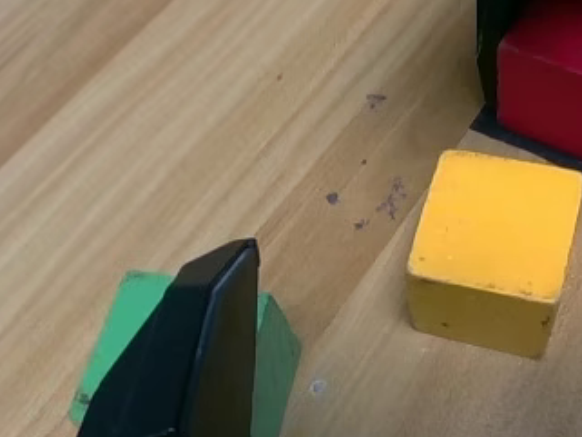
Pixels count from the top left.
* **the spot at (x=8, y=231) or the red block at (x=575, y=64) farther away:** the spot at (x=8, y=231)
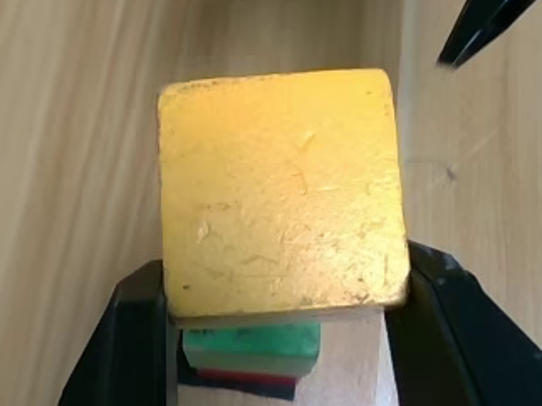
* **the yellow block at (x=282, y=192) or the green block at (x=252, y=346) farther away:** the green block
